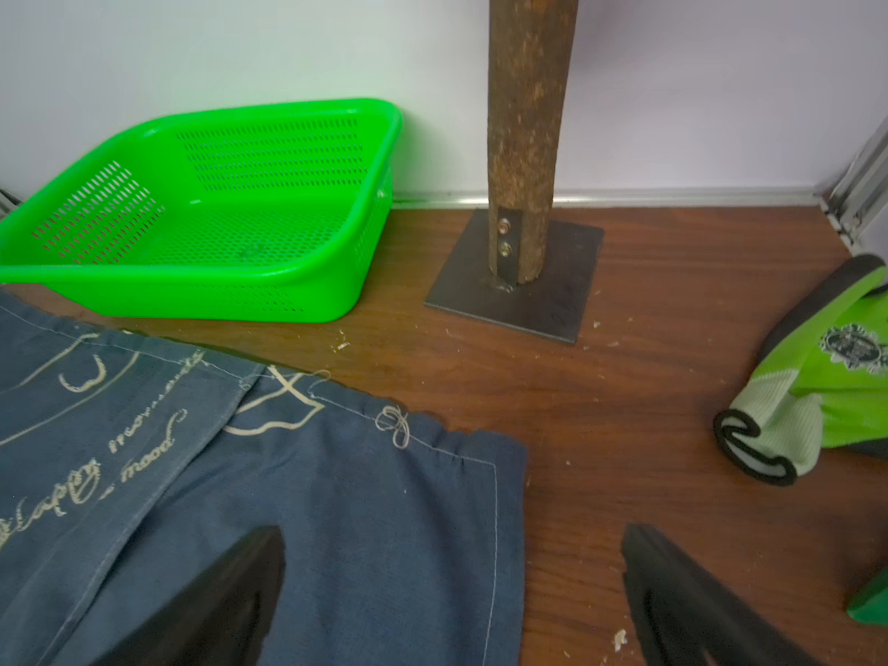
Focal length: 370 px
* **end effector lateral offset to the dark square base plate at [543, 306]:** Right by 4.2 inches
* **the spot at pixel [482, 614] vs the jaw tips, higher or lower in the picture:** Lower
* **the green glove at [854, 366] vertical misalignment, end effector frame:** Down by 1.7 inches
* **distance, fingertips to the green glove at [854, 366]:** 13.1 inches
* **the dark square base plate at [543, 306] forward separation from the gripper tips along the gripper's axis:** 10.0 inches
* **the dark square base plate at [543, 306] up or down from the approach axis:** Down
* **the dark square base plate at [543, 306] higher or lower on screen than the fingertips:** Higher
